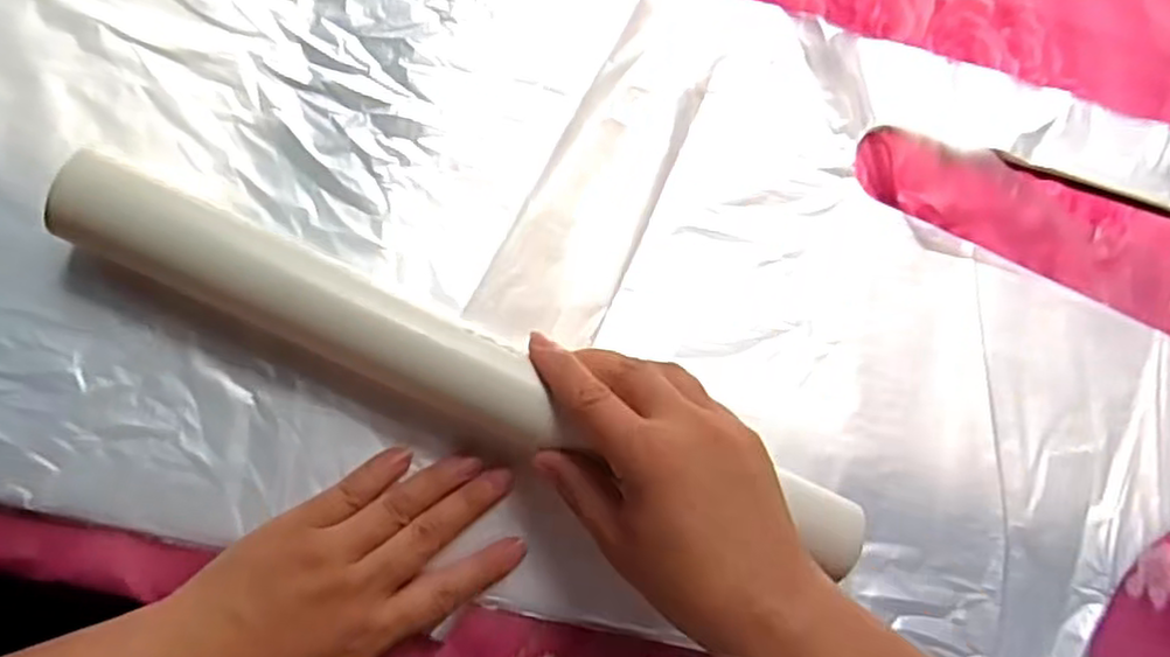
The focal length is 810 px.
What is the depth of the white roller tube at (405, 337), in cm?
33.8
